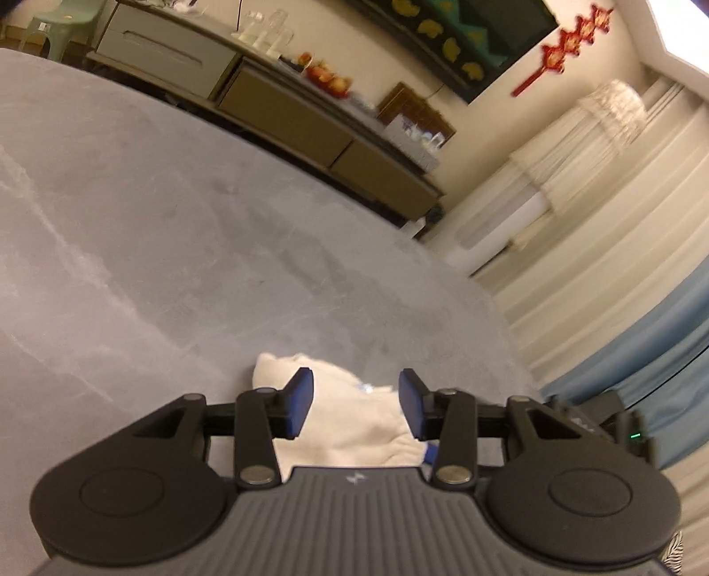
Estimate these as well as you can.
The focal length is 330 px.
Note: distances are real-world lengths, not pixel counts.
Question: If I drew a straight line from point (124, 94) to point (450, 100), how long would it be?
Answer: 165.3 cm

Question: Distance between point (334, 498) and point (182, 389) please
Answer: 16.9 cm

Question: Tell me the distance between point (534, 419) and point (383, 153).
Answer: 141.7 cm

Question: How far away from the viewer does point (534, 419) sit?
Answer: 8.5 cm

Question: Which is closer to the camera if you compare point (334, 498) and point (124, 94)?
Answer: point (334, 498)

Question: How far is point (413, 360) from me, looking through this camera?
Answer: 38.3 cm

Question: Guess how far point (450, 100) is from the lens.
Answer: 148.9 cm

